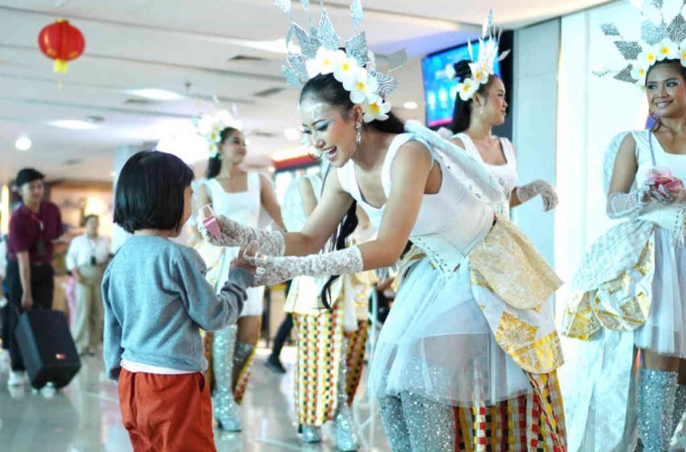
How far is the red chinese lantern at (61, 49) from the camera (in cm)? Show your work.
Edges: (49, 23), (75, 60)
True span ≈ 27.3 cm
Span in the image = √((75 - 49)² + (60 - 23)²) = 45 px
Focal length ≈ 980 px
Distance = focal length × true span / span in the image = 980 × 27.3 / 45 = 594.5 cm
